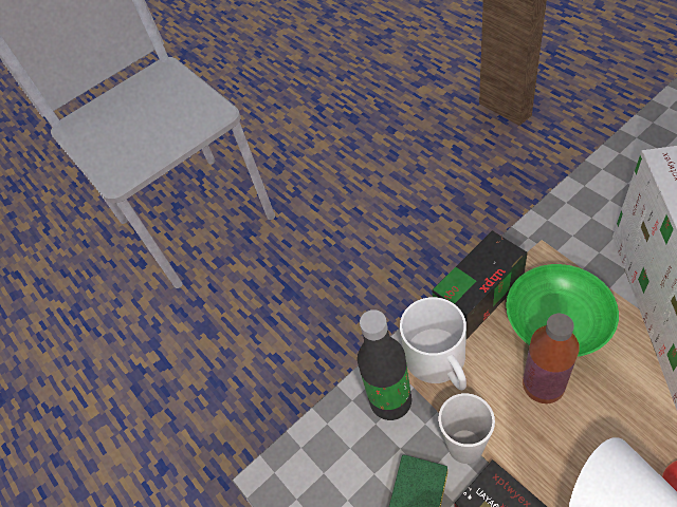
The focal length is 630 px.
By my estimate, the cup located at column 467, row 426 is 83.2 centimeters from the camera.
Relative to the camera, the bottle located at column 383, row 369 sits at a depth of 74.9 centimeters.
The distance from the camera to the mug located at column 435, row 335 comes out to 92.9 centimeters.
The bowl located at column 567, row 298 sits 93.1 centimeters from the camera.
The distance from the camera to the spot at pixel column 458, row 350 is 83.2 centimeters.
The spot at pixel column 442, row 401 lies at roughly 87.4 centimeters from the camera.
